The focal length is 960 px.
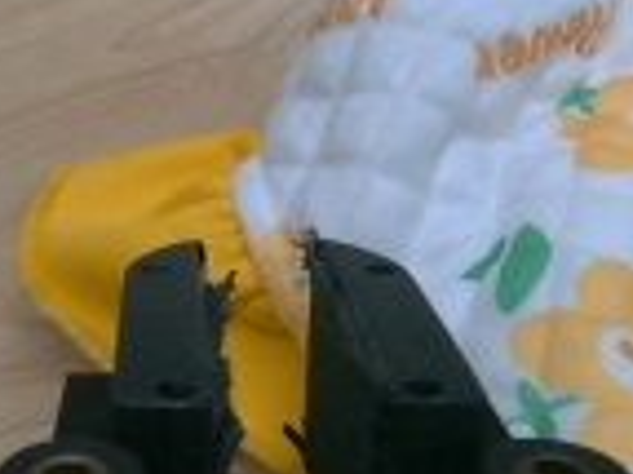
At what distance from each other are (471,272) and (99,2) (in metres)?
0.10

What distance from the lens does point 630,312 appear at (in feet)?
0.37

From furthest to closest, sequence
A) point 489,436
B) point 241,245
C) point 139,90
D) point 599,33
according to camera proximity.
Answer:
point 139,90 > point 599,33 > point 241,245 > point 489,436

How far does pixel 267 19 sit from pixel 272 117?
55 millimetres

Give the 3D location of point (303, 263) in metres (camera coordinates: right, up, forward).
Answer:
(-0.002, -0.003, 0.116)

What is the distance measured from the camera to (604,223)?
4.94 inches

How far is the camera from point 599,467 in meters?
0.07

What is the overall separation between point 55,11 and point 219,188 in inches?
2.77

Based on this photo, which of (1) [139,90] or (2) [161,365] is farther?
(1) [139,90]

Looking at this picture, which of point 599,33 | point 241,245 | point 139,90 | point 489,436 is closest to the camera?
point 489,436

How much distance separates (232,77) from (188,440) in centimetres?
11.6

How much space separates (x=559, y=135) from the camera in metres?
0.14

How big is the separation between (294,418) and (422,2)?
0.06 m

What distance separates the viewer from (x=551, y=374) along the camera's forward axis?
10.6cm

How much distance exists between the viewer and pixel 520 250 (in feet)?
0.41

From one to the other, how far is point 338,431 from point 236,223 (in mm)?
49

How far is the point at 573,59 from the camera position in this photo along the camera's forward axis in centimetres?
15.2

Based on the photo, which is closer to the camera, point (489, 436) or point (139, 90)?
point (489, 436)

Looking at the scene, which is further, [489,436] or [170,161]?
[170,161]

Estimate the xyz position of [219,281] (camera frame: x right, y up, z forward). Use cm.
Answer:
(-1.3, -0.6, 12.3)

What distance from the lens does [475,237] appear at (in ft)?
0.42

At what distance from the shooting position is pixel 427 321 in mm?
89

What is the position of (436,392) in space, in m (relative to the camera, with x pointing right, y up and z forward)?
(0.009, -0.012, 0.079)
